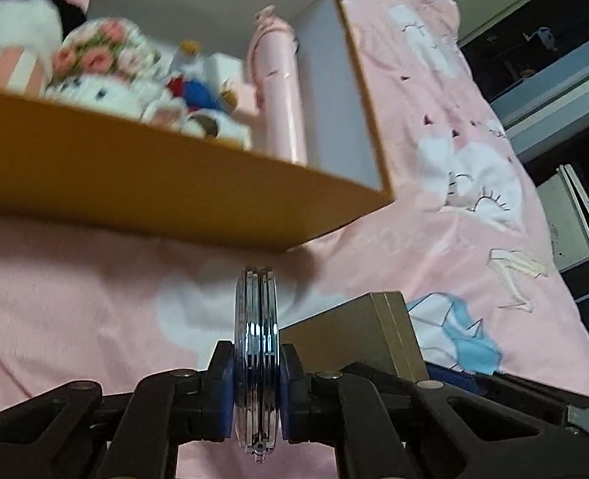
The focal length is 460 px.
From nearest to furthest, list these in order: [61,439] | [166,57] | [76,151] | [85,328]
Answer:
[61,439], [76,151], [85,328], [166,57]

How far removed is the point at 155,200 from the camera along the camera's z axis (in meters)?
0.245

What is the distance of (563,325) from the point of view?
35.7cm

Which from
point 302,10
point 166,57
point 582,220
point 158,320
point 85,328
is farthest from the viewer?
point 582,220

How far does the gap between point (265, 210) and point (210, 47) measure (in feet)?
0.630

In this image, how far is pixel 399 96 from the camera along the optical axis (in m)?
0.511

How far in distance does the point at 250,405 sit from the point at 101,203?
0.159 m

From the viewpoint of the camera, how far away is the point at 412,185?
18.32 inches

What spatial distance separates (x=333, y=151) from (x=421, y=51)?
0.627m

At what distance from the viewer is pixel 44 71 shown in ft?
0.695

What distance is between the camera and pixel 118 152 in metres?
0.195

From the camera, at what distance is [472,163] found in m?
0.555

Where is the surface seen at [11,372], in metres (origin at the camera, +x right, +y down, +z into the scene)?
(-0.142, 0.068, 0.196)

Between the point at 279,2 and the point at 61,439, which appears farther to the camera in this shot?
the point at 279,2

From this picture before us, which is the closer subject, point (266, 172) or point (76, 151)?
point (76, 151)

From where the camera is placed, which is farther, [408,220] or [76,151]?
[408,220]

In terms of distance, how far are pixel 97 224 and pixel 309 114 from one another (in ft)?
0.645

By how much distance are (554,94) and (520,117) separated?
0.336 meters

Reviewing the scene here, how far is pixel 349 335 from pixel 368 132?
162 millimetres

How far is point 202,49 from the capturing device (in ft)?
1.235

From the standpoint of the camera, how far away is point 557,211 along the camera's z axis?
1997 millimetres

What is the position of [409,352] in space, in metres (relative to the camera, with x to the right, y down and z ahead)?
(0.055, 0.053, 0.210)

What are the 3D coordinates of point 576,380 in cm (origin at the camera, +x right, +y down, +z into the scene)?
(24.0, 11.7, 32.4)
